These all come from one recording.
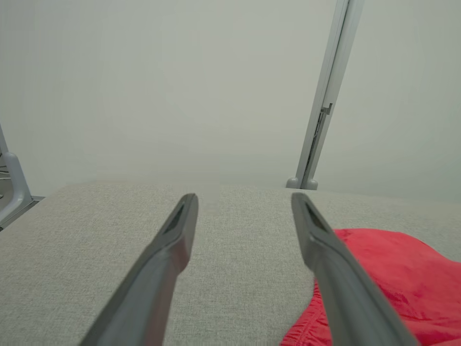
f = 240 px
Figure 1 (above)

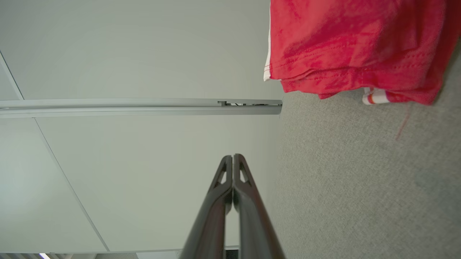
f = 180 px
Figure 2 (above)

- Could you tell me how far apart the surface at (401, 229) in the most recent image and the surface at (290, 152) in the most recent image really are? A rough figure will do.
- roughly 0.23 m
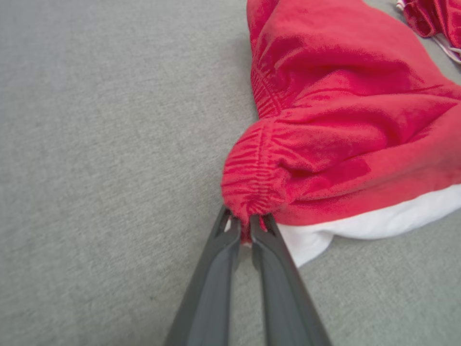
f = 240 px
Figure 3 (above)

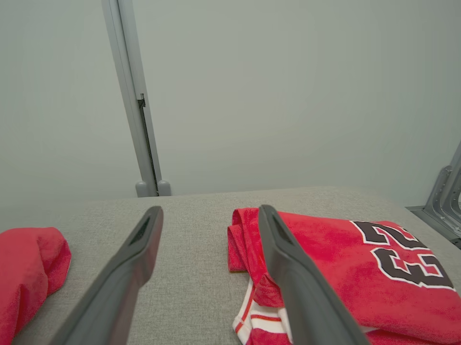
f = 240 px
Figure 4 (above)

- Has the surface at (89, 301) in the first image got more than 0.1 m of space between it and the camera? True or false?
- True
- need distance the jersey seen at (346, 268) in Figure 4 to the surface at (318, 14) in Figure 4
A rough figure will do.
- I get 0.62 m.
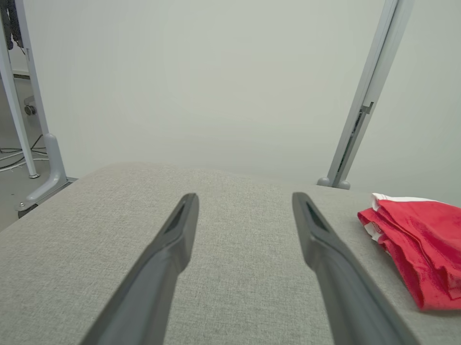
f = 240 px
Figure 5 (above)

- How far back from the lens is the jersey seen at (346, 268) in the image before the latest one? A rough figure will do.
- I'd say 0.23 m.
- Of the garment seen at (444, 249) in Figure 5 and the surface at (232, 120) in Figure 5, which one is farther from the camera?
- That's the surface at (232, 120) in Figure 5.
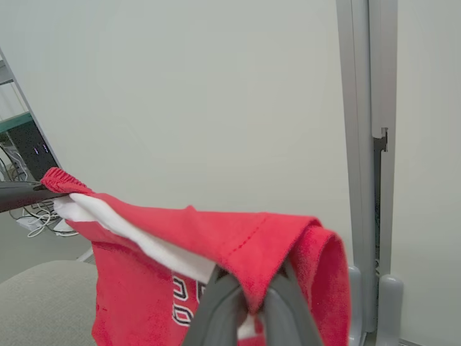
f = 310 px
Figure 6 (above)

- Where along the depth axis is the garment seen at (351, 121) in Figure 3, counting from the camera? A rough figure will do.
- I'd estimate 0.12 m.
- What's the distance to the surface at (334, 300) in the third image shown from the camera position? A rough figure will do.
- Its depth is about 0.12 m.
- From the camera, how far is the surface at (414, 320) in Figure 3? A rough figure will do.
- Its depth is about 0.13 m.
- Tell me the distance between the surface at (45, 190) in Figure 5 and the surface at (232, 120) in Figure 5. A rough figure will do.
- Estimated: 0.74 m.
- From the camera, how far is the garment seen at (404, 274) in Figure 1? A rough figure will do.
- 0.21 m from the camera.
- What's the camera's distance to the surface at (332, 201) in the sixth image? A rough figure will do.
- Roughly 0.53 m.
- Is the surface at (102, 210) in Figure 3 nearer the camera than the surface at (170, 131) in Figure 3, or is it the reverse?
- The surface at (102, 210) in Figure 3.
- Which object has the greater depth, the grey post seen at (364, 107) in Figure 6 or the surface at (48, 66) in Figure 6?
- I'd go with the surface at (48, 66) in Figure 6.
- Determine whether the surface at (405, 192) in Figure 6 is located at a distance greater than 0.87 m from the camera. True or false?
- False
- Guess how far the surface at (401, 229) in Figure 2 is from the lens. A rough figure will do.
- The surface at (401, 229) in Figure 2 sits about 0.12 m away.
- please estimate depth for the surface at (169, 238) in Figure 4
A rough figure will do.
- The depth is 0.31 m.
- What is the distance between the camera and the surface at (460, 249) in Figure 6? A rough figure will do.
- 0.40 m.
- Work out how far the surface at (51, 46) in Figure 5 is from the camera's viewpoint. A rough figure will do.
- Looks like 0.74 m.
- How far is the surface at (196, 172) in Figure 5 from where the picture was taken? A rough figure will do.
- Looks like 0.45 m.
